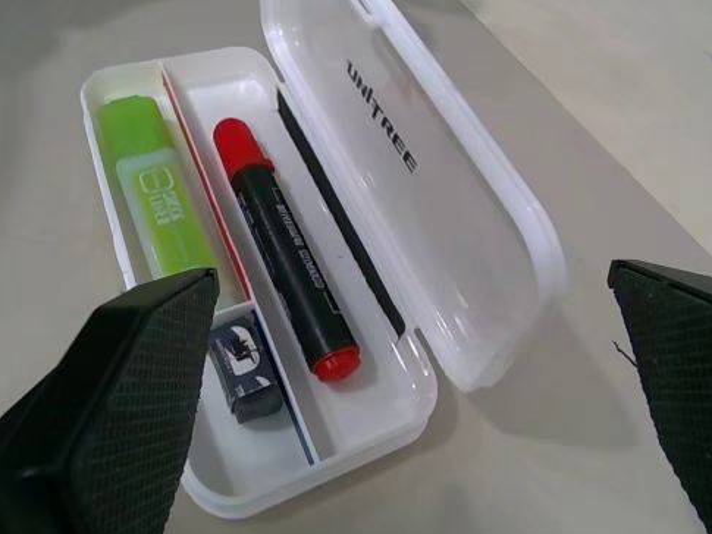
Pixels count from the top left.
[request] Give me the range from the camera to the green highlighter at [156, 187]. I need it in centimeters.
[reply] Somewhere near 22.3 centimeters.
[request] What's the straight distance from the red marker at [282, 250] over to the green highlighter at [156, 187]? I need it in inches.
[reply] They're about 2.2 inches apart.
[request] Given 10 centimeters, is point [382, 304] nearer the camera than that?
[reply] No
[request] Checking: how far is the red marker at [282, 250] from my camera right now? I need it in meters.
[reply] Maybe 0.213 meters.
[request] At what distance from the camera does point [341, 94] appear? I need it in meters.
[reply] Point [341, 94] sits about 0.224 meters away.
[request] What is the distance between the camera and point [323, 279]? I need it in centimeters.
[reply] About 21.1 centimeters.
